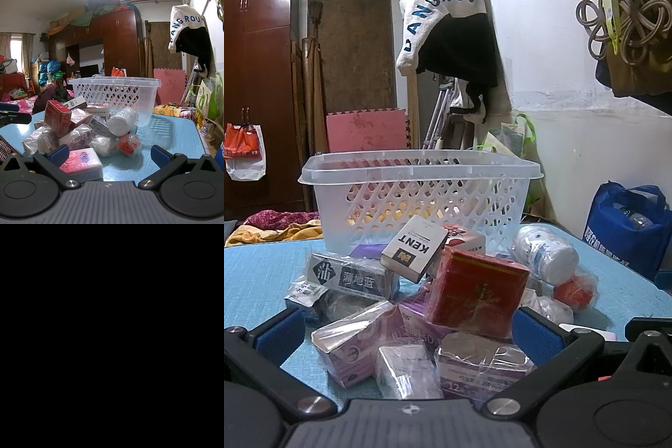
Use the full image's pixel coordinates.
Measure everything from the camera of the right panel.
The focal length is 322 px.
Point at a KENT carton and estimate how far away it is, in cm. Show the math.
Position in the image: (414, 248)
Endpoints: (396, 233), (433, 261)
Size in pixels = sqrt((433 - 396)^2 + (261 - 233)^2) = 46 px
True size ≈ 4.0 cm
Distance = focal length * true size / size in pixels = 322 * 4.0 / 46 = 28.0 cm
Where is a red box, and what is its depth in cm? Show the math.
Position in the image: (477, 289)
Endpoints: (465, 331), (486, 255)
Size in pixels = sqrt((486 - 465)^2 + (331 - 255)^2) = 79 px
True size ≈ 5.1 cm
Distance = focal length * true size / size in pixels = 322 * 5.1 / 79 = 20.8 cm
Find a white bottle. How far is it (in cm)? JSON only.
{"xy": [546, 252], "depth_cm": 27.6}
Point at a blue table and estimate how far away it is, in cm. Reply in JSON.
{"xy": [235, 284], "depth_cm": 34.9}
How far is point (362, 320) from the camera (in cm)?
22.0
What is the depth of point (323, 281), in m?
0.274
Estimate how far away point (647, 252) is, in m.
0.589
